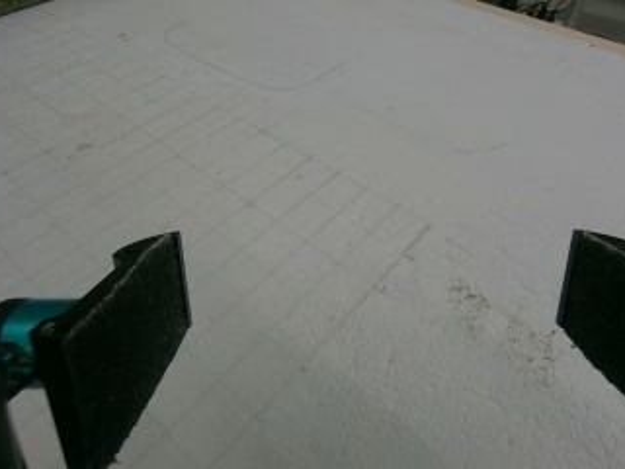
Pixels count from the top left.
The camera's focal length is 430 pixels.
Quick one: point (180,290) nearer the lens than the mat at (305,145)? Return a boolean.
True
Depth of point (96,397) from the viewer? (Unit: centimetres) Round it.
6
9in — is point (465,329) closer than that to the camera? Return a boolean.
True
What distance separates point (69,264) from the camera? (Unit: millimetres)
194
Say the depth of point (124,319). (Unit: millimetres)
72
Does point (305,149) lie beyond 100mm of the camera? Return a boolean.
True
